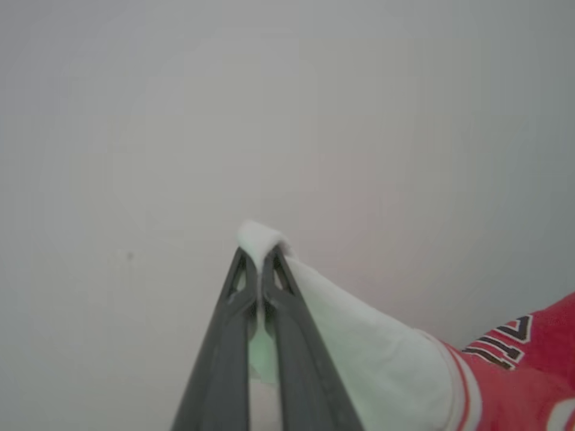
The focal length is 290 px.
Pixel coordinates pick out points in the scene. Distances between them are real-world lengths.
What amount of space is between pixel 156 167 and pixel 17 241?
0.523ft

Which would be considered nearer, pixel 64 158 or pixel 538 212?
pixel 64 158

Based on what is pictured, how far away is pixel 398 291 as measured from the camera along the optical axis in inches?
15.08

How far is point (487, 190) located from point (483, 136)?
0.215ft

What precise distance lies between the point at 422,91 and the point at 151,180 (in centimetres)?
30.9

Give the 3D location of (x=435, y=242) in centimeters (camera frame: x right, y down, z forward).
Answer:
(17.9, 3.2, 37.8)

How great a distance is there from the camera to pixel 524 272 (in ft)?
1.399

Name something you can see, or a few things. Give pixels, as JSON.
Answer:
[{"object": "garment", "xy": [553, 364]}]

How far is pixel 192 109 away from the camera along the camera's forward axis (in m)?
0.287

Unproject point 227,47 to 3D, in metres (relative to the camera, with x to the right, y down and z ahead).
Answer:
(-0.060, -0.169, 0.288)

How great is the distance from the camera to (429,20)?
334 millimetres

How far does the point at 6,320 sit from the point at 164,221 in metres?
0.202

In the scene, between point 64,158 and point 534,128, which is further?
point 534,128

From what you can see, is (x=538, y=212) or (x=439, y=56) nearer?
(x=439, y=56)

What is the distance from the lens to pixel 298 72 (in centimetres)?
30.4

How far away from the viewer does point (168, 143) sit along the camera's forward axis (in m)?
0.286

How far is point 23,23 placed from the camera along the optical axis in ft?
0.896

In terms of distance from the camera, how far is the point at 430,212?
1.205ft
